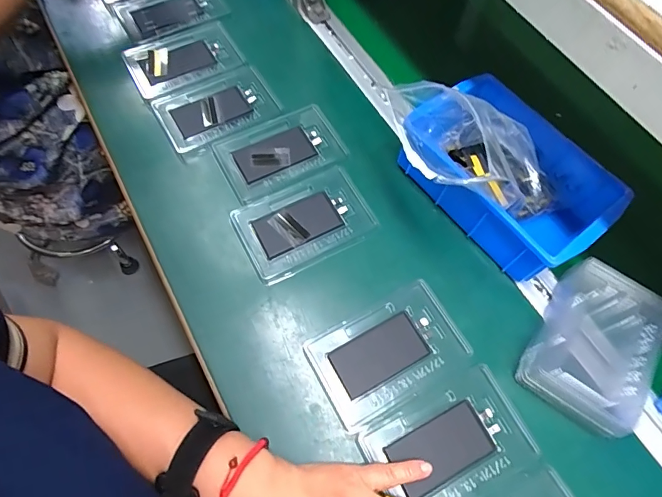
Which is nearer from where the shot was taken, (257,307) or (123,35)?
(257,307)

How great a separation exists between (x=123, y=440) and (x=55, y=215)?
67.0 centimetres

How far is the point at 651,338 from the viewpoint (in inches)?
14.60

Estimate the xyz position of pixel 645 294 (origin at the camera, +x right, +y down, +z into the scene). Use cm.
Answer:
(28.5, 4.1, 38.8)

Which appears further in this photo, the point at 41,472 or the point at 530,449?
the point at 530,449

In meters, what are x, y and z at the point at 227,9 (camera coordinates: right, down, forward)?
(-0.132, -0.305, 0.542)

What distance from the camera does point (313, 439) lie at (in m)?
0.355

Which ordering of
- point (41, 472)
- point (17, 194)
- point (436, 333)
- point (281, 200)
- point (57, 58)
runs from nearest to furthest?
point (41, 472) → point (436, 333) → point (281, 200) → point (57, 58) → point (17, 194)

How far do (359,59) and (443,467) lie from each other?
0.472 m

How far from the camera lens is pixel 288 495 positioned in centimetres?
29.9

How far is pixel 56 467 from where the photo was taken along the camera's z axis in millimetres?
226

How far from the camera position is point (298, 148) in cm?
46.3

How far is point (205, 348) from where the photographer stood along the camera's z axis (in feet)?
1.250

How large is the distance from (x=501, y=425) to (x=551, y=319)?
11.0cm

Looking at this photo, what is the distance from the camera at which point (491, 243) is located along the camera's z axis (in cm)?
41.3

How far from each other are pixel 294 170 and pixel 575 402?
1.102 ft

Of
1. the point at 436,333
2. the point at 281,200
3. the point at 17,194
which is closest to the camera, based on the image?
the point at 436,333

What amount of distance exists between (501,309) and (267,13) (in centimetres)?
49.5

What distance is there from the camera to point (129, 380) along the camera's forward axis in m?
0.334

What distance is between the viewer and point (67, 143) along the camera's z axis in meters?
0.668

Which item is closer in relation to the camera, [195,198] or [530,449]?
[530,449]

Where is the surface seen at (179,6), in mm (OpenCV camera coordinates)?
(-192, -306, 535)

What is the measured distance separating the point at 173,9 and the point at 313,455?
54.5 centimetres
